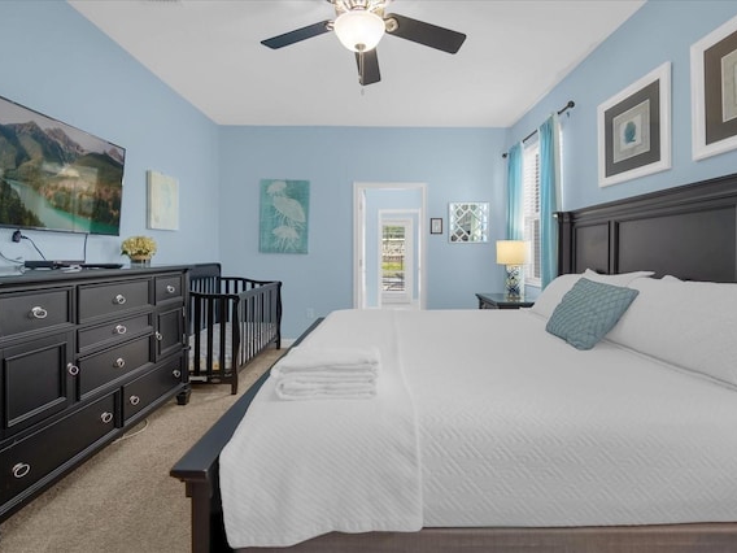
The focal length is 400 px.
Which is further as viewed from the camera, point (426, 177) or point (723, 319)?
point (426, 177)

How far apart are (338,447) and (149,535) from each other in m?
1.12

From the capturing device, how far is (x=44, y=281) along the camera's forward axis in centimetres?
168

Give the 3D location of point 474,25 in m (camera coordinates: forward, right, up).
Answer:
(2.65, 0.71, 1.68)

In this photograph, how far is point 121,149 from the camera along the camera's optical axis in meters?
2.91

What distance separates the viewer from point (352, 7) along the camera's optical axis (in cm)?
208

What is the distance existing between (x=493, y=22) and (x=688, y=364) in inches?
93.2

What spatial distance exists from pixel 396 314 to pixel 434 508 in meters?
1.71

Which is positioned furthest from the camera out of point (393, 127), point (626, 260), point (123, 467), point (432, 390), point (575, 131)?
point (393, 127)

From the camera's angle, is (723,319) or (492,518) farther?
(723,319)

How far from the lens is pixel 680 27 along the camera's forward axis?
2097 millimetres

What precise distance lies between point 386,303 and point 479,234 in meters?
4.46

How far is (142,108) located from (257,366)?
2.46m

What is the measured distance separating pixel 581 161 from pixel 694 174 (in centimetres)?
115

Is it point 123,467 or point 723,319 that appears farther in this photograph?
point 123,467

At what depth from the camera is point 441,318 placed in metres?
2.54

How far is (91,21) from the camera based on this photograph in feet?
8.80

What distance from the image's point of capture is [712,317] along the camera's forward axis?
4.23ft

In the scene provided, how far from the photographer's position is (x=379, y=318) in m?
2.47

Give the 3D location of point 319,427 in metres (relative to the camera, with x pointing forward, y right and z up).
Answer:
(0.98, -0.12, -0.37)

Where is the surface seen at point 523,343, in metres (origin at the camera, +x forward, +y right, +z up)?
(1.81, 0.71, -0.31)

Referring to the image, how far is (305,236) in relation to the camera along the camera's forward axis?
485 cm

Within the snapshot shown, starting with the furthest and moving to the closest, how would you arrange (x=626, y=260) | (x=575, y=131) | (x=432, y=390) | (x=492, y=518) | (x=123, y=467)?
(x=575, y=131) → (x=626, y=260) → (x=123, y=467) → (x=432, y=390) → (x=492, y=518)
